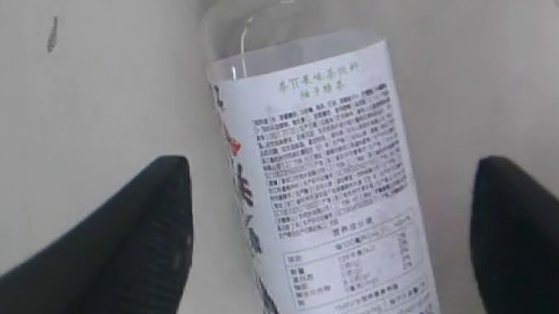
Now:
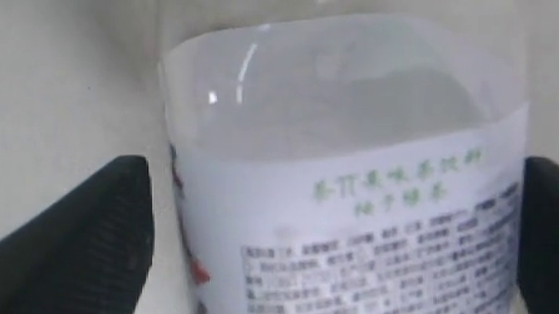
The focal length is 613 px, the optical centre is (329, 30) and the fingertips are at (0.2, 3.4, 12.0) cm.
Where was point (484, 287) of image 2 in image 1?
[378, 139]
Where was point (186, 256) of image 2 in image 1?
[228, 143]
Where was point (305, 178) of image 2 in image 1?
[274, 81]
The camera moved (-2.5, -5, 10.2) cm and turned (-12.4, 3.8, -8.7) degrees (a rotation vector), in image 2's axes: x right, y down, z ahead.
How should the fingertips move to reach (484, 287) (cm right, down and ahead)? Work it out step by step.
Same point in image 1: (378, 139)
Lens distortion: small
Without the rotation = (378, 139) rotated by (12.4, -3.8, 8.7) degrees = (330, 9)
Parallax in y = 9 − 287 = -278 px
Pixels from centre = 9 − 30 = -21 px
Depth = (focal length × move down − pixels from centre × move ahead) ÷ parallax = (613 × (-5) − (-21) × 10.2) ÷ (-278) = (-3065 − (-214.2)) ÷ (-278) = -2850.8 ÷ (-278) = 10.3 cm
Right of the camera = (x − centre x) × depth ÷ focal length = (484 − 329) × 10.3 ÷ 613 = 2.6 cm
Down from the camera = (y − centre y) × depth ÷ focal length = (287 − 30) × 10.3 ÷ 613 = 4.3 cm
Offset = (right, down, depth) − fingertips = (2.6, 4.3, 10.3) − (0.2, 3.4, 12.0) = (2.4, 0.9, -1.7) cm
Between the fingers? maybe
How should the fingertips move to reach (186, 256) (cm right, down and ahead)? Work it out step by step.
Same point in image 1: (228, 143)
Lens distortion: small
Without the rotation = (228, 143) rotated by (12.4, -3.8, 8.7) degrees = (181, -9)
Parallax in y = -9 − 256 = -265 px
Pixels from centre = -9 − 30 = -39 px
Depth = (focal length × move down − pixels from centre × move ahead) ÷ parallax = (613 × (-5) − (-39) × 10.2) ÷ (-265) = (-3065 − (-397.8)) ÷ (-265) = -2667.2 ÷ (-265) = 10.1 cm
Right of the camera = (x − centre x) × depth ÷ focal length = (186 − 329) × 10.1 ÷ 613 = -2.4 cm
Down from the camera = (y − centre y) × depth ÷ focal length = (256 − 30) × 10.1 ÷ 613 = 3.7 cm
Offset = (right, down, depth) − fingertips = (-2.4, 3.7, 10.1) − (0.2, 3.4, 12.0) = (-2.6, 0.3, -1.9) cm
Between the fingers? maybe
